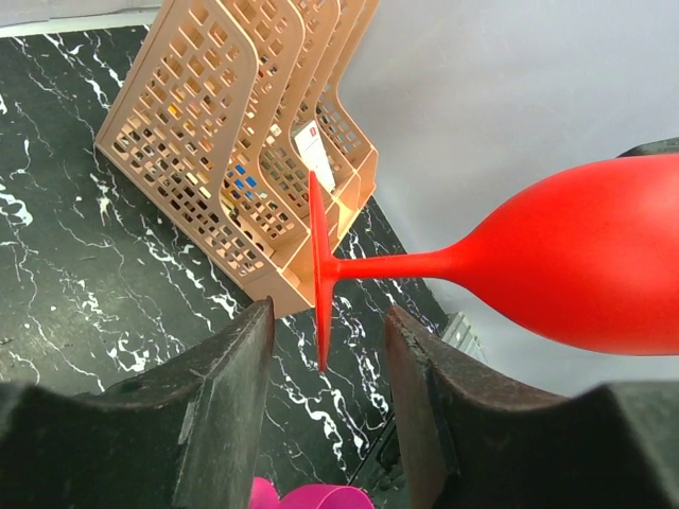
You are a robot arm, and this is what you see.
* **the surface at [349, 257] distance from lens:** 73 cm
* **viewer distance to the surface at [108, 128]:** 47 cm
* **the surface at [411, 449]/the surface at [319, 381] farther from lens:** the surface at [319, 381]
